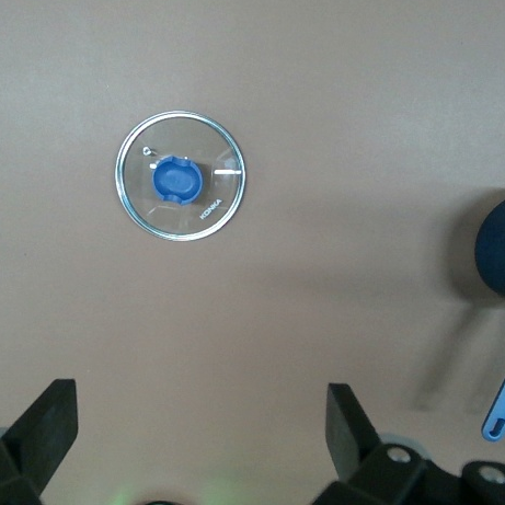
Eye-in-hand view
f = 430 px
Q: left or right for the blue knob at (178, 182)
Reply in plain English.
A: Left, judging by the image.
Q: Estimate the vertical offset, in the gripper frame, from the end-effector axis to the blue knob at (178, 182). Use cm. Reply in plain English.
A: Move 10.9 cm up.
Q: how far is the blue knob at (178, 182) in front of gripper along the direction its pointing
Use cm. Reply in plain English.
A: 36.8 cm in the pointing direction.
